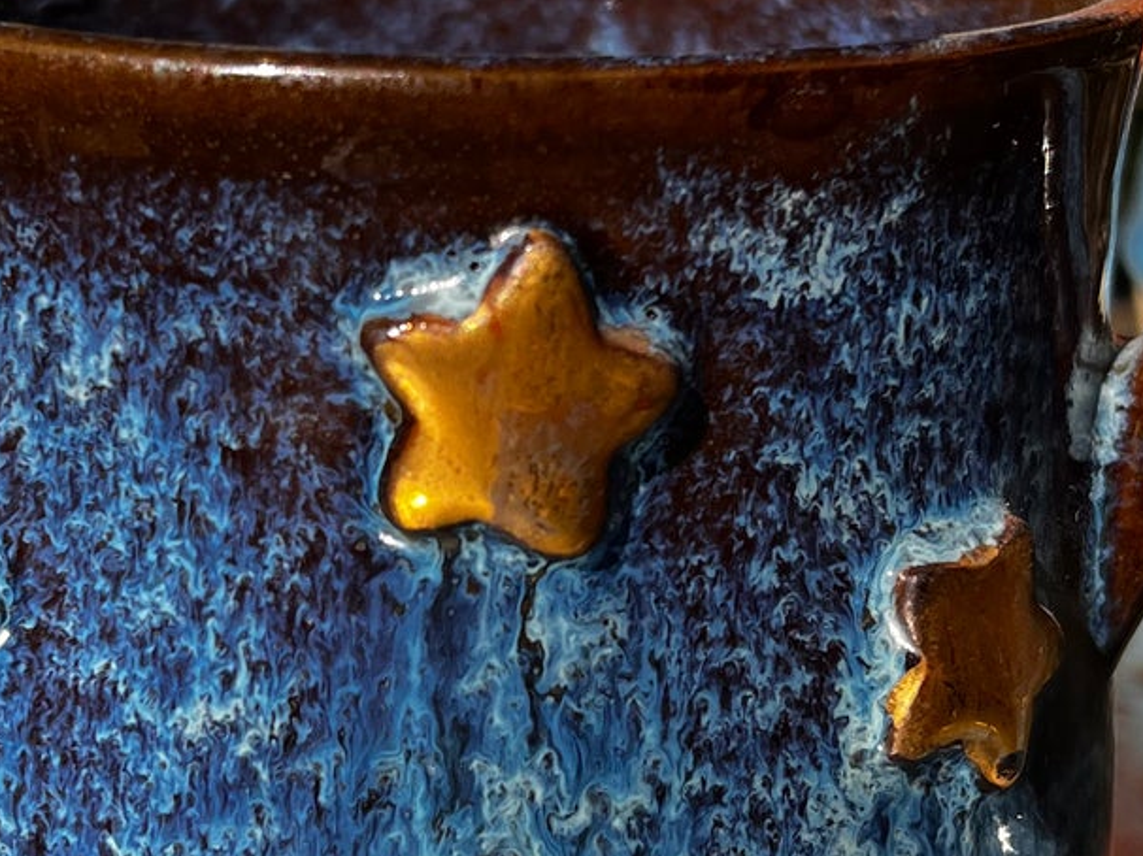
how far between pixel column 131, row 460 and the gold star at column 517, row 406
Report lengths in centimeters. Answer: 2.3 cm
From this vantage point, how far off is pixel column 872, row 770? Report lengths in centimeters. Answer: 22.2 cm
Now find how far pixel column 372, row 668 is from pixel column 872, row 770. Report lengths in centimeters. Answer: 3.0 cm
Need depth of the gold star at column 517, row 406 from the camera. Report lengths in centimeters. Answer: 21.0 cm
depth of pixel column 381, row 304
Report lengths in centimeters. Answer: 21.2 cm
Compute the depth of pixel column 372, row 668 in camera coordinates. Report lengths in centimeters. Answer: 21.6 cm
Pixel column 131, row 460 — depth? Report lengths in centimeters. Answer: 21.6 cm
